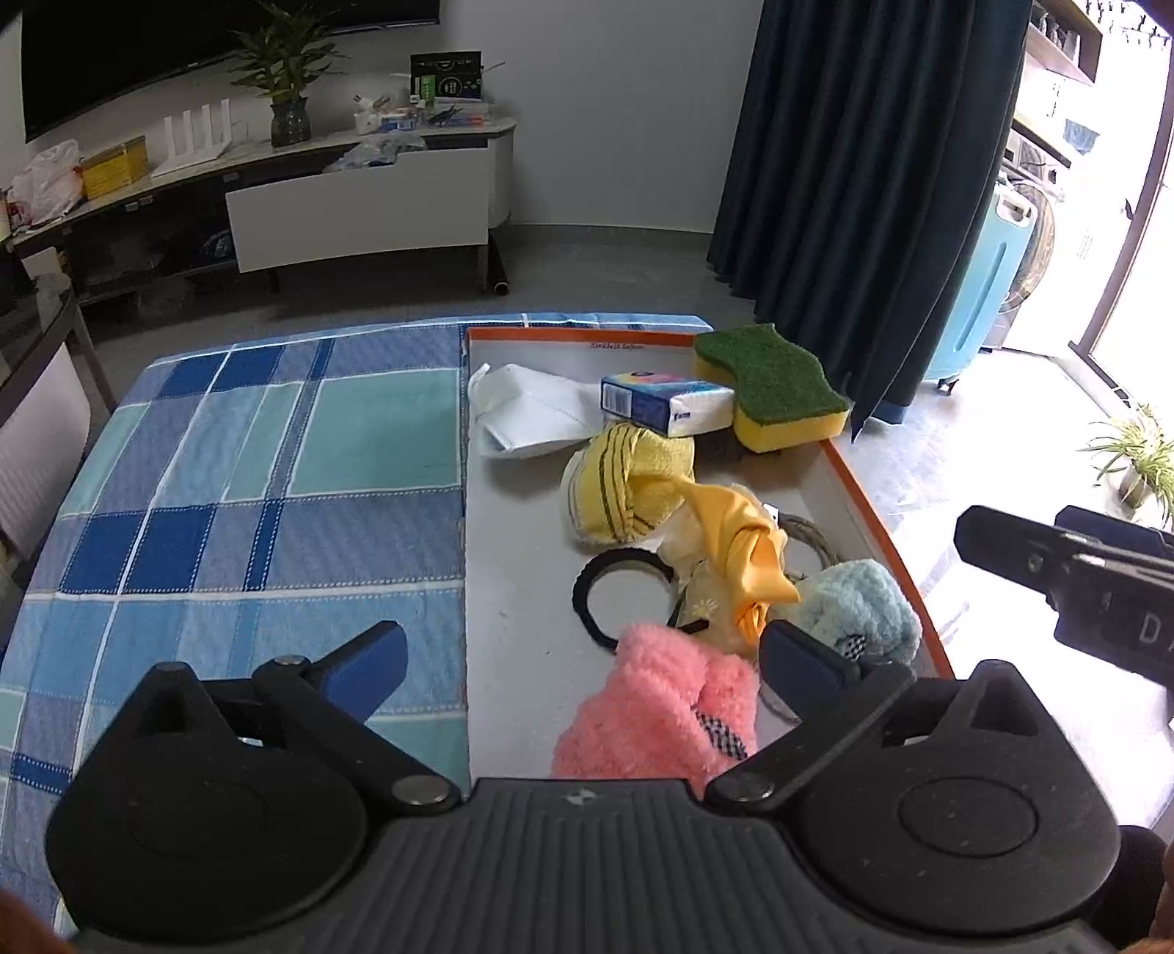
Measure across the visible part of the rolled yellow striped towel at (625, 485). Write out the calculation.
Physical size ≈ 6.4 cm
Edge pixels: (609, 547), (641, 427)
Size in the image = √((641 − 609)² + (547 − 427)²) = 124 px
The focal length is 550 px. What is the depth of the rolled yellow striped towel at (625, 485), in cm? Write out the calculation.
Distance = focal length × physical size / size in the image = 550 × 6.4 / 124 = 28.4 cm
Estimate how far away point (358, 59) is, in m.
0.976
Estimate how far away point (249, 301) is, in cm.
122.7
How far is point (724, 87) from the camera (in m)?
1.227
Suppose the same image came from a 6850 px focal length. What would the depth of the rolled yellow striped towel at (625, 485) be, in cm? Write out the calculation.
Distance = focal length × physical size / size in the image = 6850 × 6.4 / 124 = 353.5 cm
